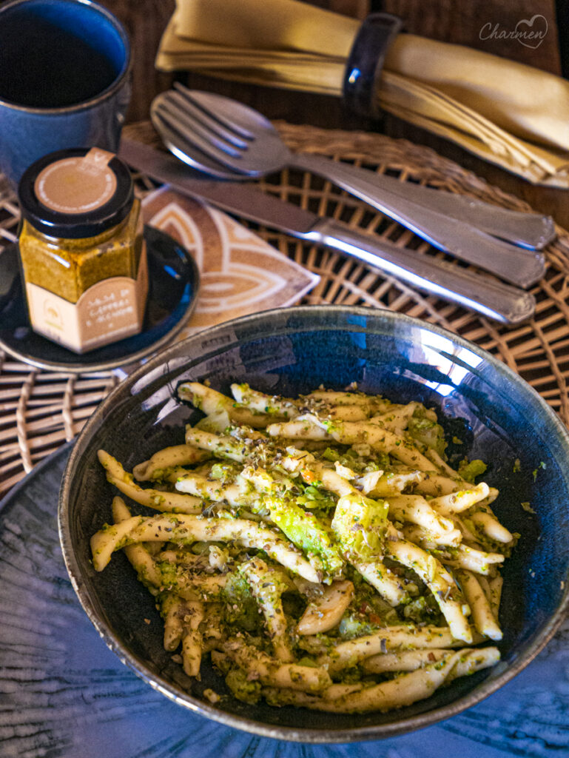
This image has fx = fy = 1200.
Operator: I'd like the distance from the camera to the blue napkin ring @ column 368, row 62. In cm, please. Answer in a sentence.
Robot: The range from the camera to the blue napkin ring @ column 368, row 62 is 59.7 centimeters.
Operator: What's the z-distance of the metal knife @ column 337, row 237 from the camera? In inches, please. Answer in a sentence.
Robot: The distance between the lens and the metal knife @ column 337, row 237 is 21.2 inches.
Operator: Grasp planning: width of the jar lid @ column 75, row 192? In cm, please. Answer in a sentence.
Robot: Side to side, the width of the jar lid @ column 75, row 192 is about 4.5 centimeters.
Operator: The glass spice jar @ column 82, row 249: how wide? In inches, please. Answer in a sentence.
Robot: The span of the glass spice jar @ column 82, row 249 from edge to edge is 2.0 inches.
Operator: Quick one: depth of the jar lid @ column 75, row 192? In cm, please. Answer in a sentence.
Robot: From the viewpoint of this photo, the jar lid @ column 75, row 192 is 47.1 centimeters away.
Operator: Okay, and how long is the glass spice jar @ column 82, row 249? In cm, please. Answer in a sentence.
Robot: Physically, the glass spice jar @ column 82, row 249 is about 8.0 centimeters in length.
